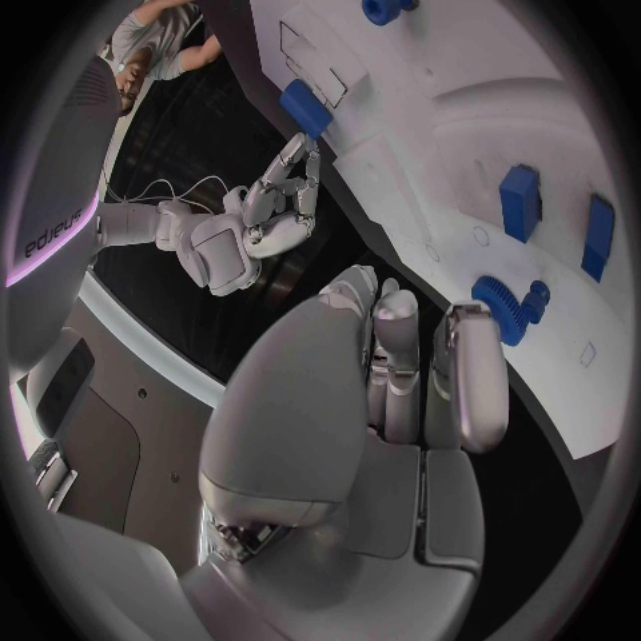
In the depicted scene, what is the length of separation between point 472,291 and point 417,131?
0.126m

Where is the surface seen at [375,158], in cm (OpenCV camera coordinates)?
(5.1, -12.8, 14.5)

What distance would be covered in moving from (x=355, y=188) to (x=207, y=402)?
4.848ft

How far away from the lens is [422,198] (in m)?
0.146

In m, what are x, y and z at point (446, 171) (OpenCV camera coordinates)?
(0.080, -0.078, 0.086)

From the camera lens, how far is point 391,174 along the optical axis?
14.5 centimetres

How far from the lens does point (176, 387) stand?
3.522 ft

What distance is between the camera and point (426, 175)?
118mm

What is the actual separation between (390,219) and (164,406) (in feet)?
5.052

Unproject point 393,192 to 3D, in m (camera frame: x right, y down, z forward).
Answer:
(0.075, -0.111, 0.167)

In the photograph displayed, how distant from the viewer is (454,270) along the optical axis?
0.582ft

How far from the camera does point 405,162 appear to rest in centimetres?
12.9

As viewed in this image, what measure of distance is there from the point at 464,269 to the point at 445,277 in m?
0.058

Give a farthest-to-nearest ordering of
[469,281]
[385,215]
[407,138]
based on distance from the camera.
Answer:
[385,215] > [469,281] > [407,138]

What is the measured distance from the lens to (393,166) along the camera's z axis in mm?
140

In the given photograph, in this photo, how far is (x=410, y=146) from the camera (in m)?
0.108

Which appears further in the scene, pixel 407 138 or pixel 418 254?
pixel 418 254

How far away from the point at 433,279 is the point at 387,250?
18.9 centimetres

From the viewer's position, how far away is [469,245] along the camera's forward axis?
0.408 ft

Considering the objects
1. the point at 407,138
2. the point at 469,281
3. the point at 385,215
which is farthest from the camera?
the point at 385,215

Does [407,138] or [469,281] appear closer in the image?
[407,138]

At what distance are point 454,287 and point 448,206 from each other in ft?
0.387
